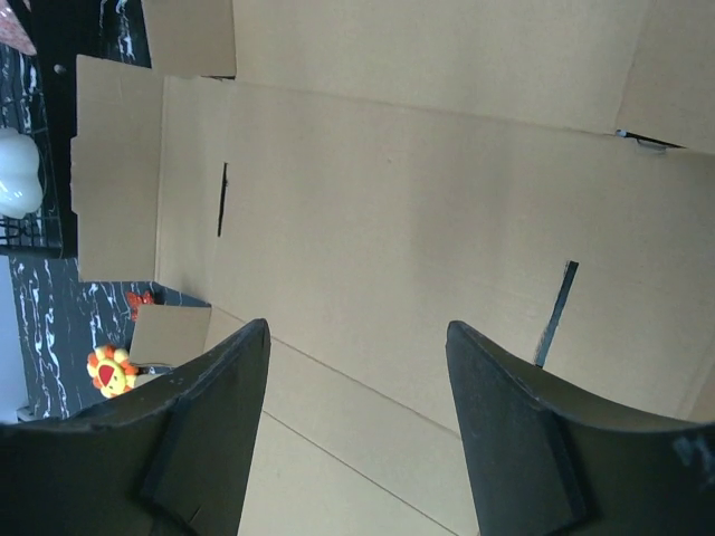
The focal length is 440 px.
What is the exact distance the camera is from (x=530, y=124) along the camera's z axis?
216 millimetres

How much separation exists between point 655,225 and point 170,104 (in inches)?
14.10

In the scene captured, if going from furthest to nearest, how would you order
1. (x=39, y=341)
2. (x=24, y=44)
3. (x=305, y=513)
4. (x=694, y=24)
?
(x=39, y=341) → (x=24, y=44) → (x=305, y=513) → (x=694, y=24)

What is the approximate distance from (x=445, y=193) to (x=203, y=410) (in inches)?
7.48

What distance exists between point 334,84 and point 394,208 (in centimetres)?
8.9

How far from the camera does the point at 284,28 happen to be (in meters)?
0.288

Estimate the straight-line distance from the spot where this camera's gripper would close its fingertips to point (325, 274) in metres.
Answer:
0.154

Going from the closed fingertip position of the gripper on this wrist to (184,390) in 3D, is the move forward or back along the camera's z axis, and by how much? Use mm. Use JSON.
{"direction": "back", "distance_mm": 62}

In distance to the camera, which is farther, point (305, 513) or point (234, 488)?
point (305, 513)

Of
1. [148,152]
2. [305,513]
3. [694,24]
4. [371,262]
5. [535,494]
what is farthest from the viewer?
[148,152]

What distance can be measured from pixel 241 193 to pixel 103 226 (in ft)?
0.415

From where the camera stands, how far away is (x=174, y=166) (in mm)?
372

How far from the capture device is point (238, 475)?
112 millimetres

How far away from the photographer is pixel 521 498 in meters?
0.082

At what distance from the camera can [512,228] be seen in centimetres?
22.8

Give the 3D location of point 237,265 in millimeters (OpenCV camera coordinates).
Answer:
(-99, -6, 348)

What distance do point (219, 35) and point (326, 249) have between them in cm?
17.9

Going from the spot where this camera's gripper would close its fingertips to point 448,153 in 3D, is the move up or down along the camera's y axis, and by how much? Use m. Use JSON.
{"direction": "up", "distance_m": 0.085}

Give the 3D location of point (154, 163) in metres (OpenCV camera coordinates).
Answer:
(-0.181, -0.095, 0.379)

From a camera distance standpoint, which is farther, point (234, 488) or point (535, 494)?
point (234, 488)

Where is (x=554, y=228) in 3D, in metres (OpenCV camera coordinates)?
(0.096, -0.022, 0.217)

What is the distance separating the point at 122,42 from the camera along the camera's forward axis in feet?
1.270

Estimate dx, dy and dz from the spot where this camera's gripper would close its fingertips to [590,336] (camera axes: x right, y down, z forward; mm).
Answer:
(115, 12, 66)

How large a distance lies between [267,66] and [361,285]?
16.5cm

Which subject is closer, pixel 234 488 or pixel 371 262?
pixel 234 488

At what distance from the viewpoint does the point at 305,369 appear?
0.324 m

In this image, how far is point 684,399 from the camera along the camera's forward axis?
197 mm
